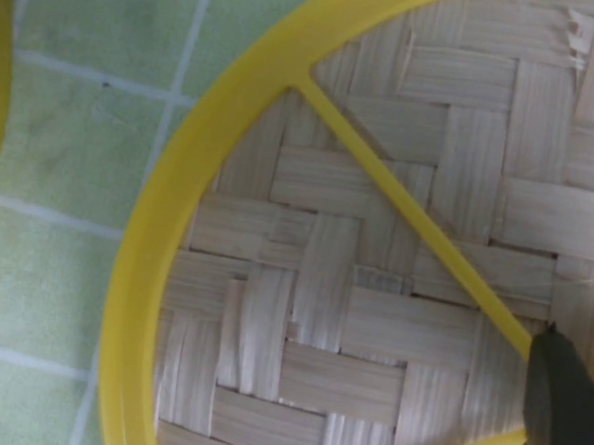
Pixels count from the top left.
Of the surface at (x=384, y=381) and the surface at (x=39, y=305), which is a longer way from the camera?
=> The surface at (x=39, y=305).
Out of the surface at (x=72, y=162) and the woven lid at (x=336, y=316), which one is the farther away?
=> The surface at (x=72, y=162).
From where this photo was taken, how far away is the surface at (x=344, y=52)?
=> ~16.5cm.
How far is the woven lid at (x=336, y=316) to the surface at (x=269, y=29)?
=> ~8.0cm.
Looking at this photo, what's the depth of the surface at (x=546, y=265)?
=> ~15.3cm.
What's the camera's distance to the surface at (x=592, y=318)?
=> ~15.0cm.
